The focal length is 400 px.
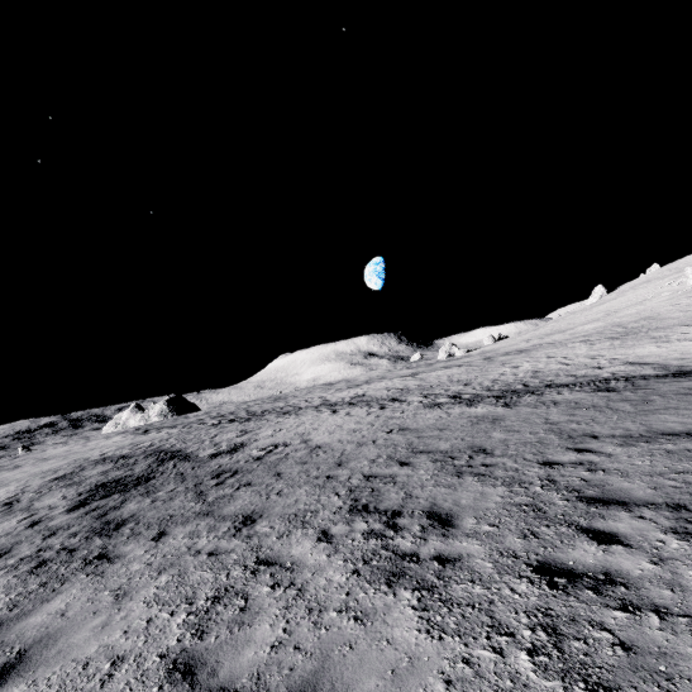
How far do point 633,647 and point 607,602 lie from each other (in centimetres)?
60

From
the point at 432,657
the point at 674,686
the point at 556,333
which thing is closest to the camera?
the point at 674,686

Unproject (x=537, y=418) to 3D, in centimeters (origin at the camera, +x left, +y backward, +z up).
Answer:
(-619, -1305, -232)

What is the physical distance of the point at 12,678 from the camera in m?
4.86

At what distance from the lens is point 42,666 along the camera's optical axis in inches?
196

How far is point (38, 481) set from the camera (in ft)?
75.0

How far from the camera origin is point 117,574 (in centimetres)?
726

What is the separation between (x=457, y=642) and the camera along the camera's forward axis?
12.8ft

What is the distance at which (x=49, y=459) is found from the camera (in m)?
37.0

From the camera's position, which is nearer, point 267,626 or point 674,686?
point 674,686

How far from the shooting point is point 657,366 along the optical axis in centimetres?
1882

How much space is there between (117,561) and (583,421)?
11.6m

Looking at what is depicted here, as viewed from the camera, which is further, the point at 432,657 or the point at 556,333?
the point at 556,333

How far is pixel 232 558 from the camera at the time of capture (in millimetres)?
6926

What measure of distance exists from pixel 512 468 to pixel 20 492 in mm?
22249

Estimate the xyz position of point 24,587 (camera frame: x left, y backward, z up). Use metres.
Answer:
(5.68, -7.57, -4.27)

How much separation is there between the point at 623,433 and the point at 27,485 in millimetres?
27018

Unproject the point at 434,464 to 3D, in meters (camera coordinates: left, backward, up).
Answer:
(-2.19, -10.04, -2.91)

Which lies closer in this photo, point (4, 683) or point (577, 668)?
point (577, 668)

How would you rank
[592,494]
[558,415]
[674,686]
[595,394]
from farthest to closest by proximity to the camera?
1. [595,394]
2. [558,415]
3. [592,494]
4. [674,686]

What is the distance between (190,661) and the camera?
4475 millimetres

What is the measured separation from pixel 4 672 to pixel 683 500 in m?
8.85

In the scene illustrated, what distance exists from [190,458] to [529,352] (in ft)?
112
